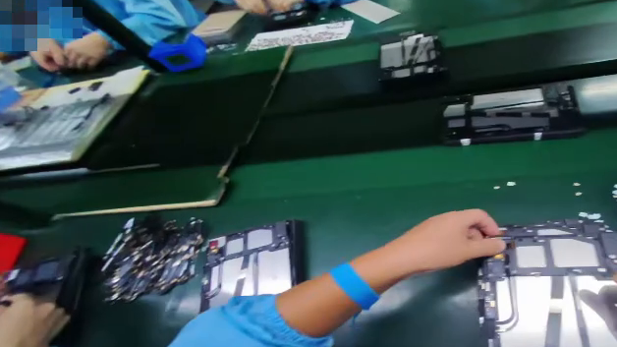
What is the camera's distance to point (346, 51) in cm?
90.9

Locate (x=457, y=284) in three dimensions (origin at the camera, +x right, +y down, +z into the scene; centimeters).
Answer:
(24.1, 25.4, 47.2)

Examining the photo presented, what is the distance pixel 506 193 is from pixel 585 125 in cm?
22.4

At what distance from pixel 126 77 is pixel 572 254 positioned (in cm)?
145.1

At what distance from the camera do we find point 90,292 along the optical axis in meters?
0.732

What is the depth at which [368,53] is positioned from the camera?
2.793ft

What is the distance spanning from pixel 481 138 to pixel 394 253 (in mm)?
377

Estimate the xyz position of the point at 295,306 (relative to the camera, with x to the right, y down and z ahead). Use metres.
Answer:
(-0.013, 0.149, 0.274)

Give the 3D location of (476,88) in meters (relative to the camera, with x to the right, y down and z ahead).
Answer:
(0.324, -0.233, 0.593)

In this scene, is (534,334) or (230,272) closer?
(534,334)

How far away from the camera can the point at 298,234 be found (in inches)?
22.27

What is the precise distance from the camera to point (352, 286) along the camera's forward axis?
270 millimetres

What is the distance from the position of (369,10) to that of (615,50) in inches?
27.61

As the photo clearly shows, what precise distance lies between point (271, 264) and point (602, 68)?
760 mm

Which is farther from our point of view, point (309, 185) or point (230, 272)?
point (309, 185)

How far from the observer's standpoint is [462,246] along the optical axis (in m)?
0.276

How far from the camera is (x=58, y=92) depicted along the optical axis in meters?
1.479

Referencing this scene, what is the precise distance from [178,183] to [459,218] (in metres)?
0.653

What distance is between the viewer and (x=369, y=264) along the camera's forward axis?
277 mm

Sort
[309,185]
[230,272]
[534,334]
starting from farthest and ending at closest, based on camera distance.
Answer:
[309,185] → [230,272] → [534,334]

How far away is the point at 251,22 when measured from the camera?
48.47 inches

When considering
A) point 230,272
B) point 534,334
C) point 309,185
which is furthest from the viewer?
point 309,185
